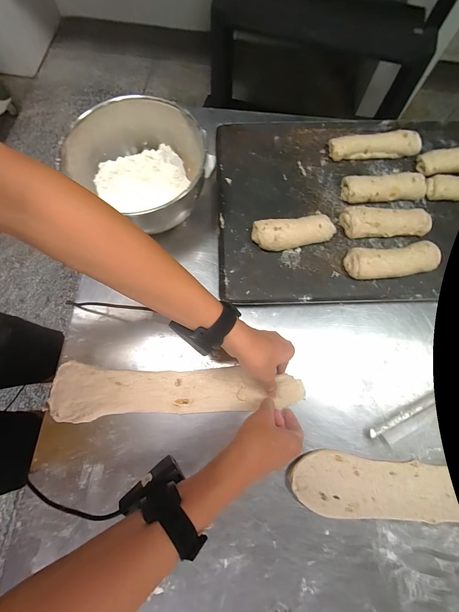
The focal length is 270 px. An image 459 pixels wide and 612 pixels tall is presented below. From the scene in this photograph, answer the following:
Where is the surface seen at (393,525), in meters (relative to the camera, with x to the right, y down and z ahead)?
(0.232, 0.311, 0.384)

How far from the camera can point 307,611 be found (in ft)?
1.161

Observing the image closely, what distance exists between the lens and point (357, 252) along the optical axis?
0.475 m

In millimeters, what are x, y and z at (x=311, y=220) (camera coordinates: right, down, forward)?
(145, -153, 482)

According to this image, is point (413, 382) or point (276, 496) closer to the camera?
point (276, 496)

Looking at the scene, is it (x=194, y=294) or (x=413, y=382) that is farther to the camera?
(x=413, y=382)

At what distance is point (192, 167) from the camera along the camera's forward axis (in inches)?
20.21

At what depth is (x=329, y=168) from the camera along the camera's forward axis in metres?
0.551

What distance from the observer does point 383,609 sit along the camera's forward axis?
359 mm

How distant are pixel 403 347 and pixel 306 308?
0.563 feet

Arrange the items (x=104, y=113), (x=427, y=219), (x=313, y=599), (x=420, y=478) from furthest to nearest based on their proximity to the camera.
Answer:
(x=427, y=219)
(x=104, y=113)
(x=420, y=478)
(x=313, y=599)

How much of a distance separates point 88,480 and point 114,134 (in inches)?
21.72

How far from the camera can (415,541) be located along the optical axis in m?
0.378

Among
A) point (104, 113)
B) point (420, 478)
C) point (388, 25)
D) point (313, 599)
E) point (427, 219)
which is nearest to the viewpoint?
point (313, 599)

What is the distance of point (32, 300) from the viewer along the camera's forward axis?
1.180 m

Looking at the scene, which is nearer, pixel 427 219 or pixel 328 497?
pixel 328 497

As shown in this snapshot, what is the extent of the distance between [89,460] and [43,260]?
44.20 inches

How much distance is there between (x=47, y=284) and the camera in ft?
3.956

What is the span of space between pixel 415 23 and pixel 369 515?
5.028ft

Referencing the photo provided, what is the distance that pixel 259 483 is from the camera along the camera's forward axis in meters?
0.398

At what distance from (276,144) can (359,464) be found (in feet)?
1.944

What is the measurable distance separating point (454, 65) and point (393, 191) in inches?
67.69

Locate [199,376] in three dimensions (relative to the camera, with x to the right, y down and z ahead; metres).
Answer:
(-0.047, 0.111, 0.430)
